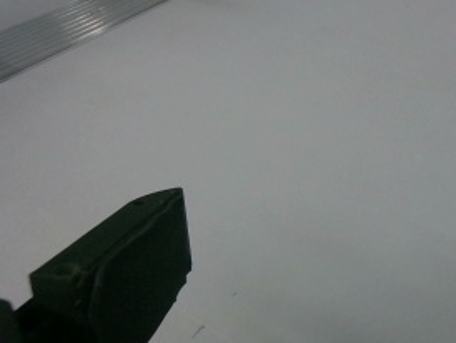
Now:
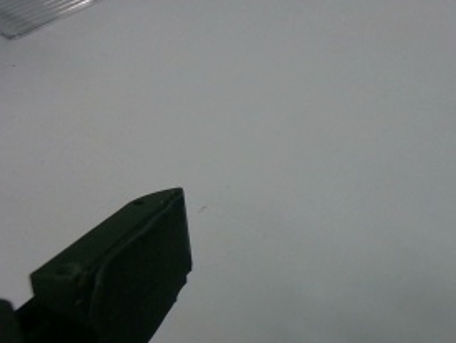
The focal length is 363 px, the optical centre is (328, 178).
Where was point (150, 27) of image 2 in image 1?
[146, 68]
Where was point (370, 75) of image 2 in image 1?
[415, 123]
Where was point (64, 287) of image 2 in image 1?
on the gripper
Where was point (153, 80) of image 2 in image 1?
[144, 135]
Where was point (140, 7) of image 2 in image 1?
[136, 44]
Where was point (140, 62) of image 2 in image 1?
[130, 111]
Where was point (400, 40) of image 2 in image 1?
[446, 76]
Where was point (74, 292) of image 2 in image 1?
on the gripper
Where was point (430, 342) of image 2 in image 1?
out of view
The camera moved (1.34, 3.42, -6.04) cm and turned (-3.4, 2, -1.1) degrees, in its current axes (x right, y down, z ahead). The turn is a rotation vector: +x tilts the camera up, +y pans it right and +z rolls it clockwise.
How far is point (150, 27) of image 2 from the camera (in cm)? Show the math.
Match in image 1: (146, 68)
Lens distortion: small
With the camera's turn undone = (146, 68) rotated by (3.4, -2, 1.1) degrees = (128, 38)
Parallax in x = 128 - 150 = -22 px
Pixels from centre = 128 - 328 = -200 px
Depth = (focal length × move right - pixels from centre × move ahead) / parallax = (363 × 1.34 - (-200) × (-6.04)) / (-22) = (486.42 - 1208) / (-22) = -721.58 / (-22) = 32.8 cm
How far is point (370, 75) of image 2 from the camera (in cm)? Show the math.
Match in image 1: (415, 123)
Lens distortion: small
With the camera's turn undone = (415, 123) rotated by (3.4, -2, 1.1) degrees = (404, 103)
Parallax in x = 404 - 370 = 34 px
Pixels from centre = 404 - 328 = 76 px
Depth = (focal length × move right - pixels from centre × move ahead) / parallax = (363 × 1.34 - 76 × (-6.04)) / 34 = (486.42 - (-459.04)) / 34 = 945.46 / 34 = 27.8 cm
